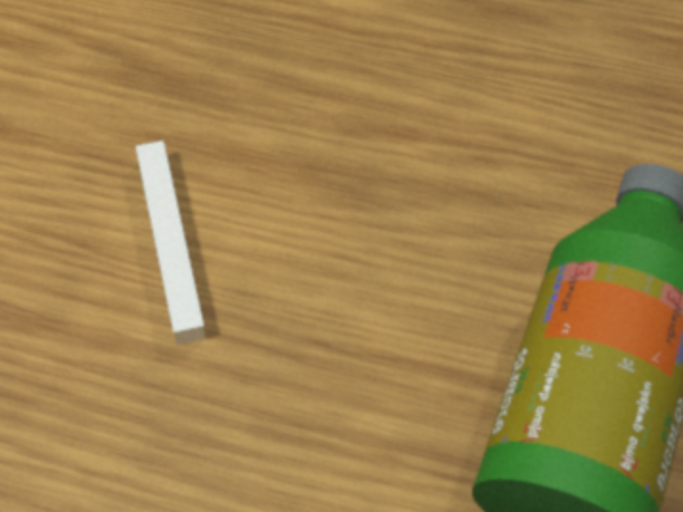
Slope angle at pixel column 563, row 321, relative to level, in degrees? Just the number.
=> 41
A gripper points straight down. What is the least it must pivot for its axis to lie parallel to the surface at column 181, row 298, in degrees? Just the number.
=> 90
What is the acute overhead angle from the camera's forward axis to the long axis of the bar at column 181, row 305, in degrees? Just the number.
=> 18
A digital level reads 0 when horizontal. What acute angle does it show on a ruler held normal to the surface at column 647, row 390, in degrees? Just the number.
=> 64
